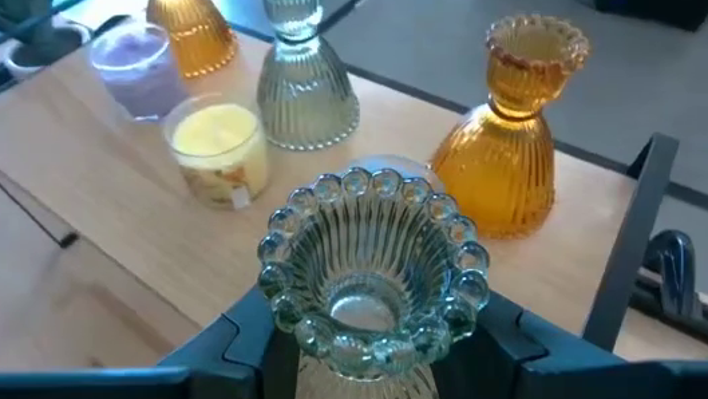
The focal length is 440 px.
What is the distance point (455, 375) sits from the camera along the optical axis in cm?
8.1

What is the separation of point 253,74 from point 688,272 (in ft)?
1.118

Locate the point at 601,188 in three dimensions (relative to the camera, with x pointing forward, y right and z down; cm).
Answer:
(24.1, 13.2, -0.6)

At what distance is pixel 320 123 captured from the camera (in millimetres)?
255

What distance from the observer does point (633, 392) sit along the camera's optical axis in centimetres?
4.3

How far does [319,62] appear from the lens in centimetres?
24.5

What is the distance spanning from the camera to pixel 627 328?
32.4 cm

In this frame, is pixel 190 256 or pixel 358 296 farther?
pixel 190 256

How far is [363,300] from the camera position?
9.9 cm

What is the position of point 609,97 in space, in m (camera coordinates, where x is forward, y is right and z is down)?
(1.852, 1.044, -0.419)

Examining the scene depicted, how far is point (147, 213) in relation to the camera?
0.230 m

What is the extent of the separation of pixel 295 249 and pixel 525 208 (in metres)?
0.163

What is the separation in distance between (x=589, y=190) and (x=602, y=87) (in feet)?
6.365

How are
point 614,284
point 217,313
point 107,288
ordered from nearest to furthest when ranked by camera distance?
point 614,284, point 217,313, point 107,288

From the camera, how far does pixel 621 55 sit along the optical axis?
6.633 ft

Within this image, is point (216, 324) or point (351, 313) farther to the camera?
point (351, 313)

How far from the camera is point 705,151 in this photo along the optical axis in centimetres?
165.9

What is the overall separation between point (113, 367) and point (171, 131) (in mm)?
213

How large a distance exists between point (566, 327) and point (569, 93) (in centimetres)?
192.1

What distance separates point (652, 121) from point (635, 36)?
584 mm

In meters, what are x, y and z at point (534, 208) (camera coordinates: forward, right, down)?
(0.219, 0.088, 0.004)

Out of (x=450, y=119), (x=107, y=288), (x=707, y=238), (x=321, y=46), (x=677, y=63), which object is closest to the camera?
(x=321, y=46)

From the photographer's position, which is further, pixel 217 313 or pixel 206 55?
pixel 206 55
